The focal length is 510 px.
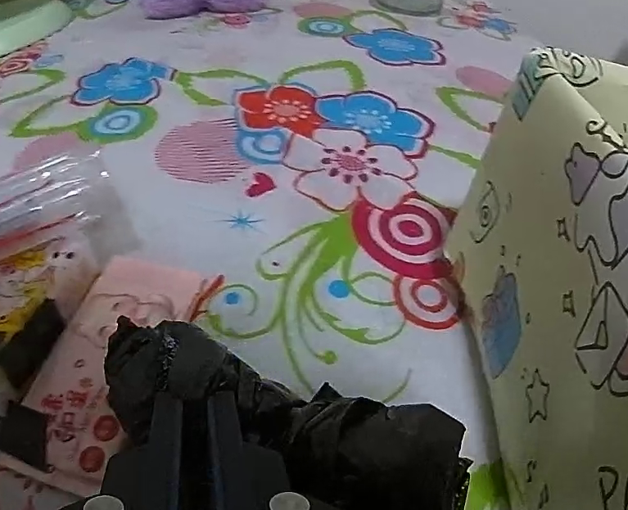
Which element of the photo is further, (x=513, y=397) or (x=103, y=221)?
(x=103, y=221)

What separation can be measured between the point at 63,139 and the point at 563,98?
0.872 ft

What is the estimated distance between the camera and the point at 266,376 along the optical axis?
0.545ft

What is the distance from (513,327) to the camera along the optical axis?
0.14 metres

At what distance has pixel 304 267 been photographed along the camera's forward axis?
0.672 ft

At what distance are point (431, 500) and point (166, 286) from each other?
0.401ft

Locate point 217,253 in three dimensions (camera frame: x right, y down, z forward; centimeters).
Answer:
(-4.0, -0.1, 20.7)

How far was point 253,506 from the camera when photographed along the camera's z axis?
74 mm

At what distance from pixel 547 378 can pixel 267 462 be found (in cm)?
7.6

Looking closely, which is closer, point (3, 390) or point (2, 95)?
point (3, 390)

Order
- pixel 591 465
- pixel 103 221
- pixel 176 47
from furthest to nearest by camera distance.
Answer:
pixel 176 47
pixel 103 221
pixel 591 465

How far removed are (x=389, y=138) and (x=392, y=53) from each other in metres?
0.14

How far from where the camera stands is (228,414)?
102 millimetres

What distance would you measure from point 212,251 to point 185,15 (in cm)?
34.1

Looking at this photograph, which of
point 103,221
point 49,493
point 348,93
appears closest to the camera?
point 49,493

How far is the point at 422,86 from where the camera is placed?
0.34 m

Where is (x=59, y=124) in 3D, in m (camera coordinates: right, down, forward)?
(-0.158, -0.086, 0.284)

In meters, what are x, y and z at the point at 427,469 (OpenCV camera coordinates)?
(0.027, 0.046, 0.102)

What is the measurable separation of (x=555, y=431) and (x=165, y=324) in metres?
0.11

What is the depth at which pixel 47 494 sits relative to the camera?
0.411 ft

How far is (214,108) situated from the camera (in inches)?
11.76

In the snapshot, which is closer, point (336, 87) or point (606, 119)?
point (606, 119)

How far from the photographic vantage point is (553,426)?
4.41 inches
